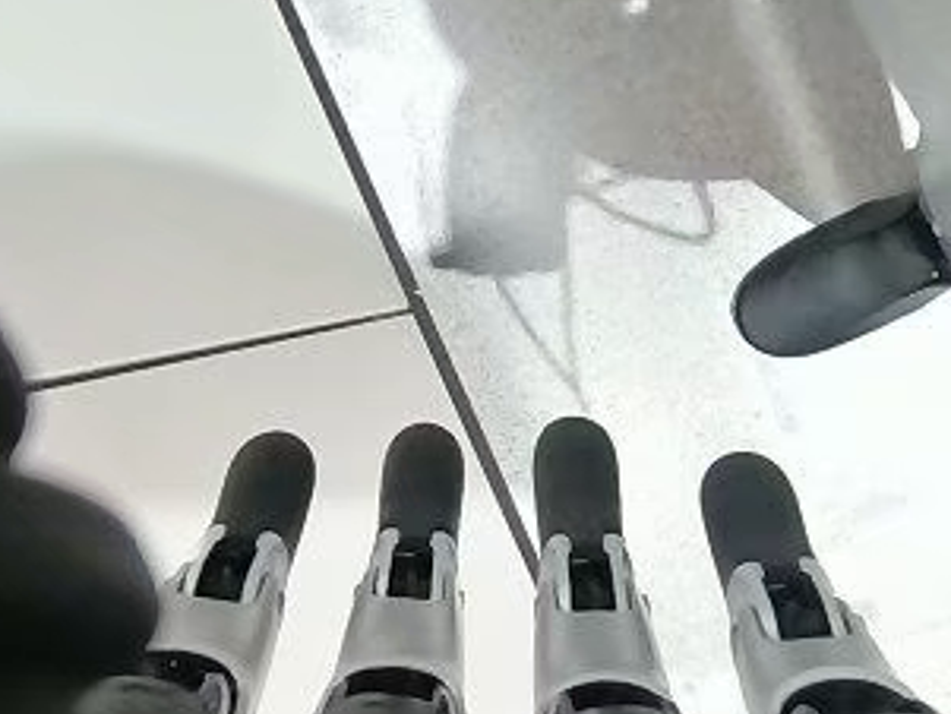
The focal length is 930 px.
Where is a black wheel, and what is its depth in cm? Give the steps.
Pixel: (864, 266)
Edge pixels: (821, 224), (872, 326)
Size in the image = sqrt((872 - 821)**2 + (326 - 224)**2) = 114 px
Physical size ~ 6.2 cm
Depth = focal length * physical size / size in the image = 930 * 6.2 / 114 = 50.6 cm
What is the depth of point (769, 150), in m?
0.537
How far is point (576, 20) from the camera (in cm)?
55.0
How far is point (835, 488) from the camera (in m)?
0.563
